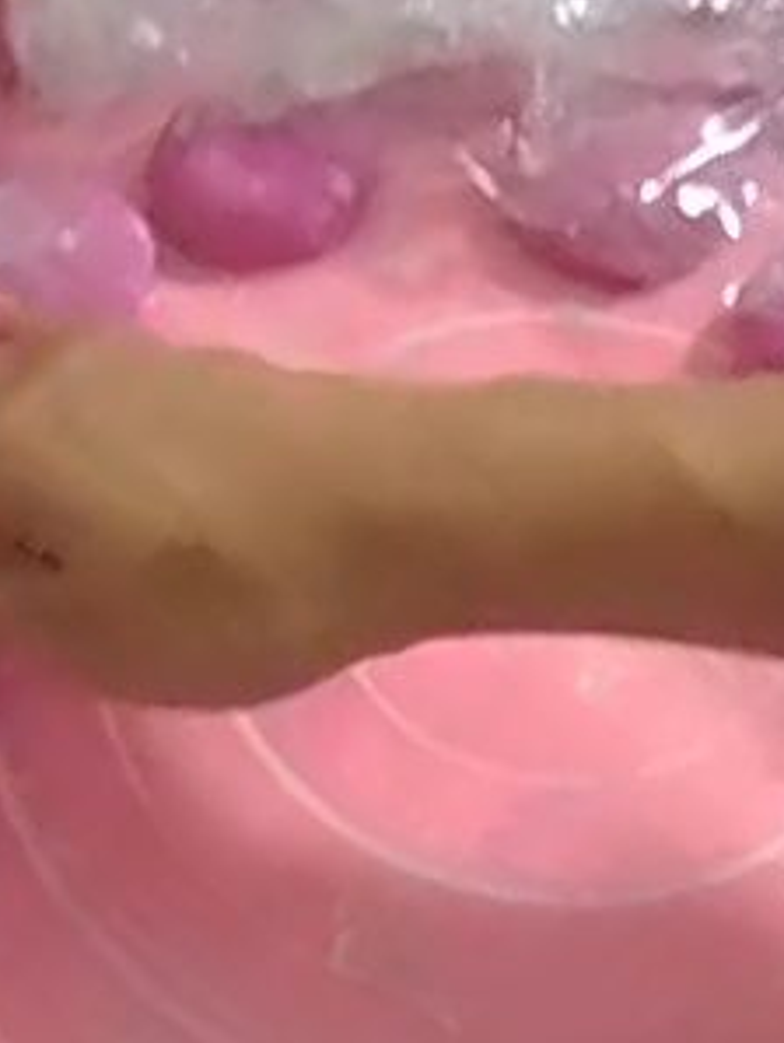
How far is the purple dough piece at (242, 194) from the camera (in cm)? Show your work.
Opposite edges: (141, 194), (369, 194)
True span ~ 5.4 cm
Span in pixels = 369 - 141 = 228 px
Focal length ~ 2000 px
Distance = focal length * true span / span in pixels = 2000 * 5.4 / 228 = 47.4 cm
